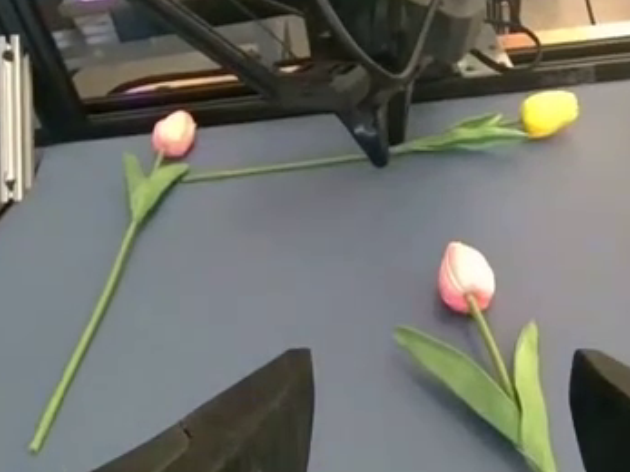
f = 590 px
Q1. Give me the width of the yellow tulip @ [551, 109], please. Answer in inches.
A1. 1.8 in

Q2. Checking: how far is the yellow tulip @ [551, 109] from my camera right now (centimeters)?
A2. 46.5 cm

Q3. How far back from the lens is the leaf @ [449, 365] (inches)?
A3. 11.1 in

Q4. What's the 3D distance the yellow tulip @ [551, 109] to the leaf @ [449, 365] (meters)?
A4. 0.273 m

